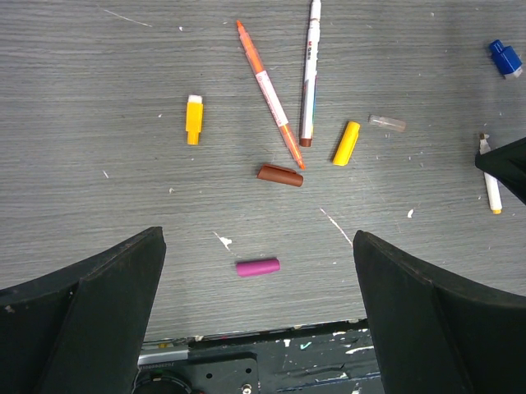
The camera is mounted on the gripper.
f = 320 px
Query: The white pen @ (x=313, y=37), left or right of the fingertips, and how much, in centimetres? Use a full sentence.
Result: The arm's lateral step to align the jaws with the white pen @ (x=313, y=37) is 4.4 centimetres right.
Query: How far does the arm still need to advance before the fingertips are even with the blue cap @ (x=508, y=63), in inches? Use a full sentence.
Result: Along the gripper's pointing direction, the blue cap @ (x=508, y=63) lies ahead of the fingertips by 8.1 inches.
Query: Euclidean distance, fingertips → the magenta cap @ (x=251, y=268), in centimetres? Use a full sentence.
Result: Measured from the fingertips, the magenta cap @ (x=251, y=268) is 16.4 centimetres away.
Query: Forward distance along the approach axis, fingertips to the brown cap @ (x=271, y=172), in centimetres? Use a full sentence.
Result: The brown cap @ (x=271, y=172) lies ahead of the gripper tips, along the gripper axis, by 11.9 centimetres.
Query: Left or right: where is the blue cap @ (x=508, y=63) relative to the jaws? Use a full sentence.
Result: The lateral correction needed for the blue cap @ (x=508, y=63) is to the right.
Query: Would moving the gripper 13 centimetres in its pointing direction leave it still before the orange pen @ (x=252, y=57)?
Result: Yes.
